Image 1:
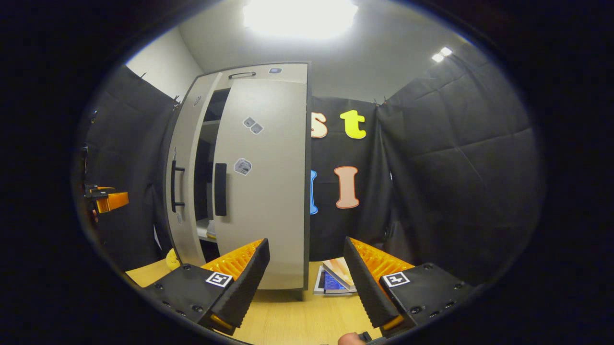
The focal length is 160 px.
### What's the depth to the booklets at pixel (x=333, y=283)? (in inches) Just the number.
20.5

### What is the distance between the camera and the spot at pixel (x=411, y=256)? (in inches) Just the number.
26.7

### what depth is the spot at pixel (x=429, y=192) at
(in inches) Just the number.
23.6

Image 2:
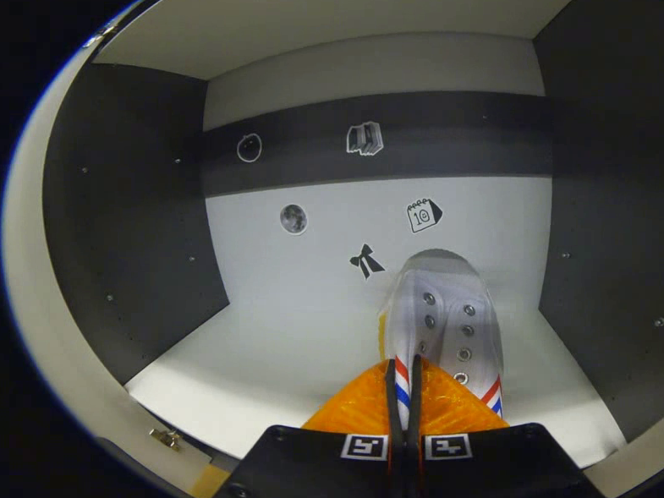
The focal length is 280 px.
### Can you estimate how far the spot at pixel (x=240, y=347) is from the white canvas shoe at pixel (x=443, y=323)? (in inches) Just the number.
11.0

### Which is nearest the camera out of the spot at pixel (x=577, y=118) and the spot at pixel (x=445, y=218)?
spot at pixel (x=577, y=118)

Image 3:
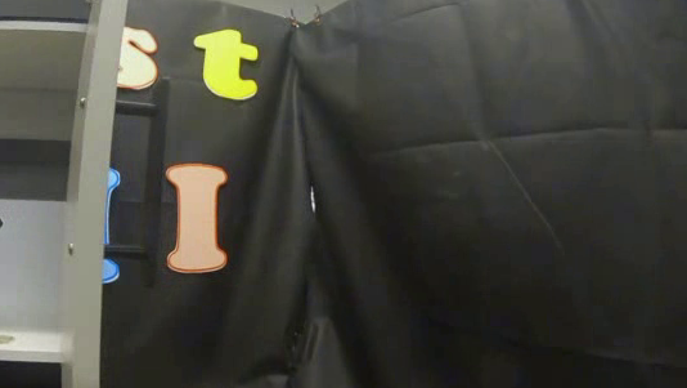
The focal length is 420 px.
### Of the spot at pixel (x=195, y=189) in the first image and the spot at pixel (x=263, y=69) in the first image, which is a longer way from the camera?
spot at pixel (x=195, y=189) in the first image

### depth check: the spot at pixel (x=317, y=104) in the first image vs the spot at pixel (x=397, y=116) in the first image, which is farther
spot at pixel (x=317, y=104) in the first image

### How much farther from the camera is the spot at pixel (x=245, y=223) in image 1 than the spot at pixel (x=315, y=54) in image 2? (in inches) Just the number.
4.1

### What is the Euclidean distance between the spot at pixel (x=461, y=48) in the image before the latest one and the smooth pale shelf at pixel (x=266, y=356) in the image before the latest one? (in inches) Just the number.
19.1

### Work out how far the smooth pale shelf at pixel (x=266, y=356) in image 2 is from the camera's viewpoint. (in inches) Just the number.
12.0

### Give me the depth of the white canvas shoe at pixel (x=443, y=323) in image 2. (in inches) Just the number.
5.7

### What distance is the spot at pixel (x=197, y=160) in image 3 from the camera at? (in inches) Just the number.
39.9

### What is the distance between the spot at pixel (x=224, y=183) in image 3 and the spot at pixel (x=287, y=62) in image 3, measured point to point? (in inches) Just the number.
19.8

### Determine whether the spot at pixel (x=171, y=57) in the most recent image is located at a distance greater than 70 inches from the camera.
no

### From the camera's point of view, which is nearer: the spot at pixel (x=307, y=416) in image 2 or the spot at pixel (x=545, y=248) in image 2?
spot at pixel (x=307, y=416) in image 2

